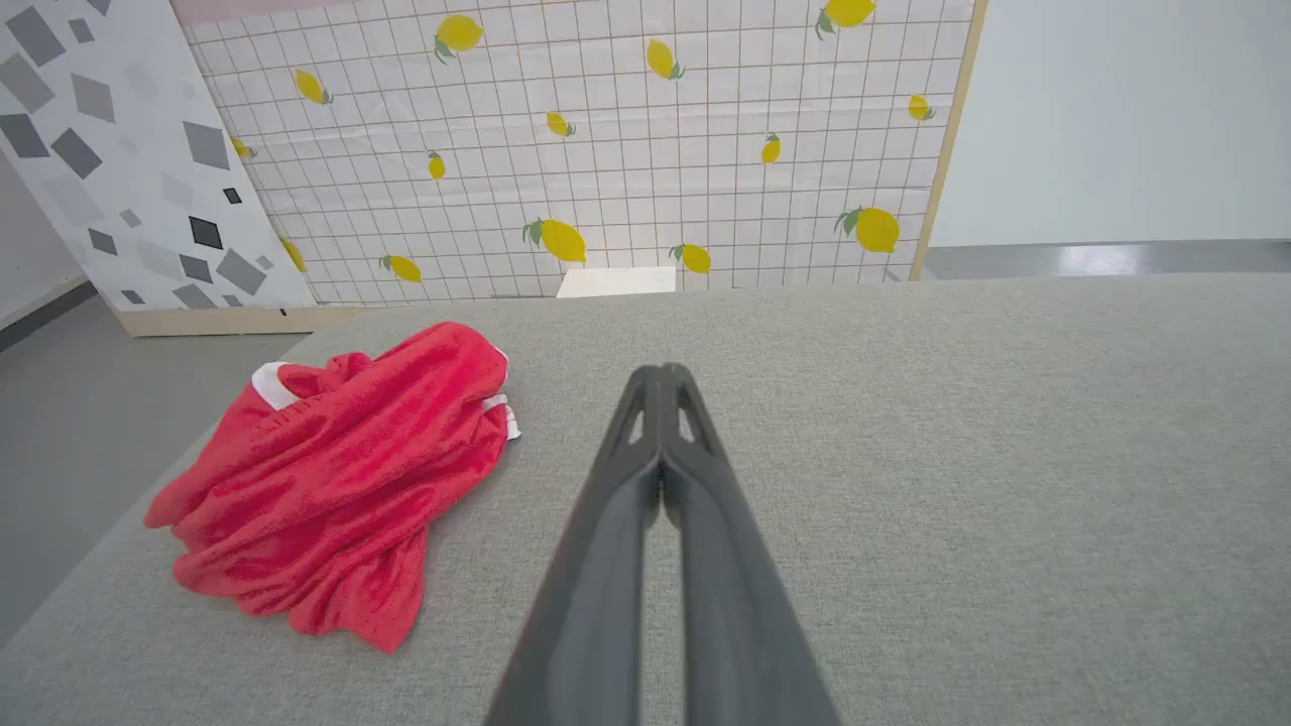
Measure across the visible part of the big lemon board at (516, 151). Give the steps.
True span ~ 123.2 cm
Edges: (236, 155), (944, 145)
Span in the image = sqrt((944 - 236)**2 + (155 - 145)**2) = 708 px
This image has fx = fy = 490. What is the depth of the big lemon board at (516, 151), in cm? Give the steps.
Distance = focal length * true span / span in the image = 490 * 123.2 / 708 = 85.3 cm
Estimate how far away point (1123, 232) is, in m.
1.038
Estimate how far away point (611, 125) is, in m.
0.812
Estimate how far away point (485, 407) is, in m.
0.280
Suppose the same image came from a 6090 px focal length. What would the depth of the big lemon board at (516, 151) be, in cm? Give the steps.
Distance = focal length * true span / span in the image = 6090 * 123.2 / 708 = 1059.7 cm
